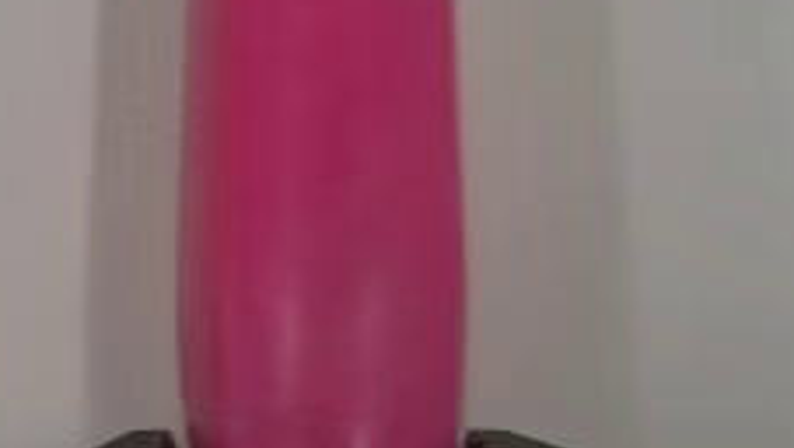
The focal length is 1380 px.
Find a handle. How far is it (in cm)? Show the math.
Location: (323, 274)
Opposite edges: (182, 229), (459, 221)
Size in pixels = √((459 − 182)² + (229 − 221)²) = 277 px
Real size ≈ 2.0 cm
Distance from the camera = focal length × real size ÷ size in pixels = 1380 × 2.0 ÷ 277 = 10.0 cm
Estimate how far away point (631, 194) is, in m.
0.113
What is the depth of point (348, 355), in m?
0.092
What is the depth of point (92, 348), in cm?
10.5
